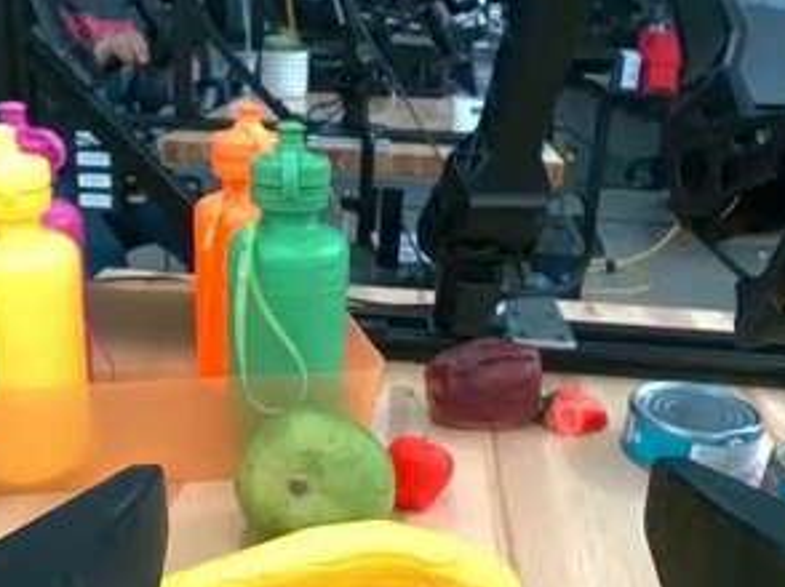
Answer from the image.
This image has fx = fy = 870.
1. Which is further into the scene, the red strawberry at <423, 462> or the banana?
The red strawberry, it's more distant.
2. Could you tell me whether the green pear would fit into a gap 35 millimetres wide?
No
